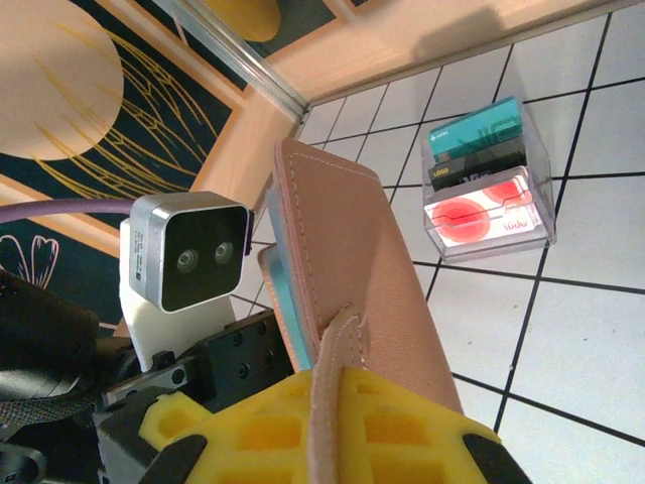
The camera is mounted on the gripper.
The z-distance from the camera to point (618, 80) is thirty-seven centimetres.
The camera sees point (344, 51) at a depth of sixty-seven centimetres.
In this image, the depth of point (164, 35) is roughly sixty-nine centimetres.
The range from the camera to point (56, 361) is eighteen centimetres.
